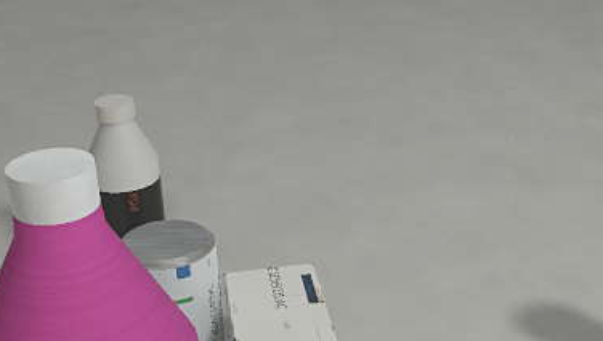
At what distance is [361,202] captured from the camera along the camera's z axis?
1056 mm

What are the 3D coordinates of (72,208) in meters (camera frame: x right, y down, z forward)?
(-0.078, 0.013, 0.381)

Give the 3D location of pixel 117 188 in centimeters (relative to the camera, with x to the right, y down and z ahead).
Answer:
(-14.3, 1.4, 87.0)

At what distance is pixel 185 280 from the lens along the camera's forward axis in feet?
2.37

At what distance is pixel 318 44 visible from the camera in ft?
4.97

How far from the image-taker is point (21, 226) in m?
0.38

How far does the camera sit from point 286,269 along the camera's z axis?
78.0 cm

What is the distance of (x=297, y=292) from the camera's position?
0.75 meters

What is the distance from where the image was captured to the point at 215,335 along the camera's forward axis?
75.5cm

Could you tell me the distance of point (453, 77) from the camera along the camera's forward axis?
137.0 cm

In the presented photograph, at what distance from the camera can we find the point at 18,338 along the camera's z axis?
38.4 centimetres
